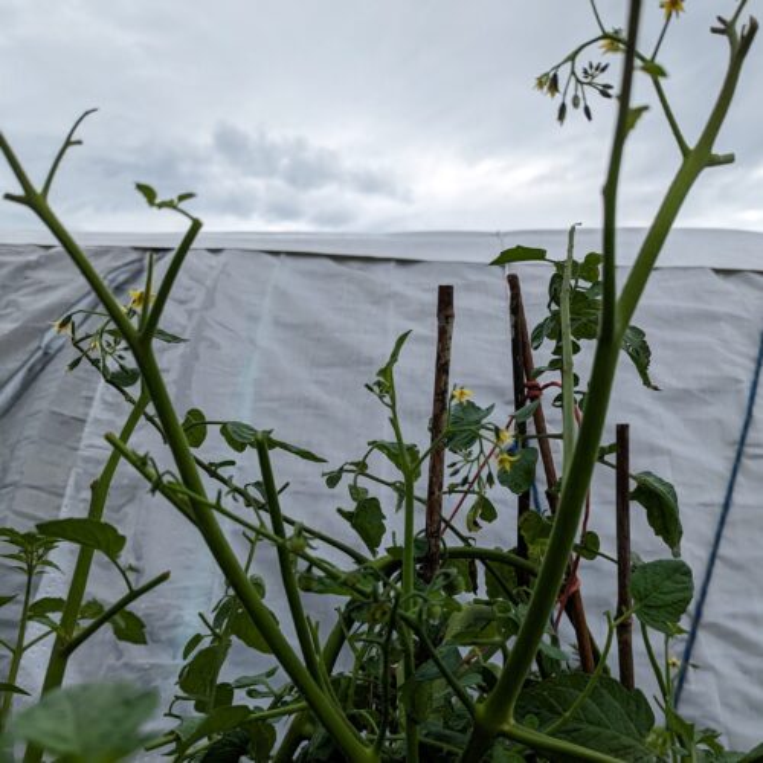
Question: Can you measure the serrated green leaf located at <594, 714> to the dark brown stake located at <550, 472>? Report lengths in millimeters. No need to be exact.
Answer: 347 mm.

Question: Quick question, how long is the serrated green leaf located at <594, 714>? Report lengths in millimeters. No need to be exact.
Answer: 101 mm.

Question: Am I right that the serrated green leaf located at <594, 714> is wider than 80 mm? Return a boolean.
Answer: False

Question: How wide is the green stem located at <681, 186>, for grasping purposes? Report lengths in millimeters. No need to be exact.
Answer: 11 mm.

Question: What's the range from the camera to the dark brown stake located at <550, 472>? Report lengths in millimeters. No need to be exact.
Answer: 1338 mm.

